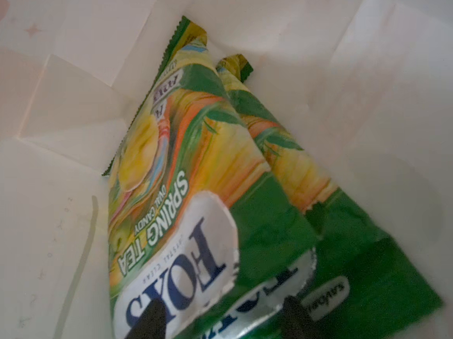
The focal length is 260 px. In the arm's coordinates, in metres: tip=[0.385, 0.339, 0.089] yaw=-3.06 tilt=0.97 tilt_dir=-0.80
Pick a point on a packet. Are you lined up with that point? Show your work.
Packet: at (209, 230)
Spot straight below the gripper: (220, 311)
Error right in the picture ≈ -0.003 m
Error up in the picture ≈ 0.026 m
Picture right, in the arm's axes = (cos(yaw), sin(yaw)) = (cos(-3.06), sin(-3.06)) = (-0.997, -0.082)
Picture up, in the arm's axes = (-sin(yaw), cos(yaw)) = (0.082, -0.997)
Move = error right × picture right + error up × picture up = -0.003 × (-0.997, -0.082) + 0.026 × (0.082, -0.997) = (0.005, -0.026) m
Goal = tip + move = (0.385, 0.339) + (0.005, -0.026) = (0.390, 0.313) m
Distance to move = √(0.005² + (-0.026)²) = 0.026 m
Lined up (within 0.02 m)? 0.026 ≥ 0.02, so no
